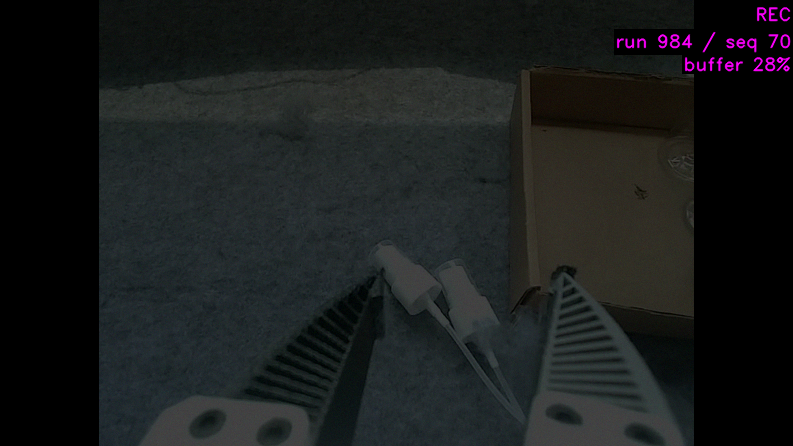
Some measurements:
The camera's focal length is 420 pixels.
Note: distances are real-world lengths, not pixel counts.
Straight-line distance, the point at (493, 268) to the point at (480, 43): 8 in.
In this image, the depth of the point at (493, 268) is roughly 10 in.
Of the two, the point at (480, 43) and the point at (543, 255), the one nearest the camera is the point at (543, 255).
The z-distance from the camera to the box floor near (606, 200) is 10 in.
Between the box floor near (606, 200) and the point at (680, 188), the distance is 2 in.
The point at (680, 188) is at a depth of 11 in.
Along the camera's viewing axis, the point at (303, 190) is 11 in out.
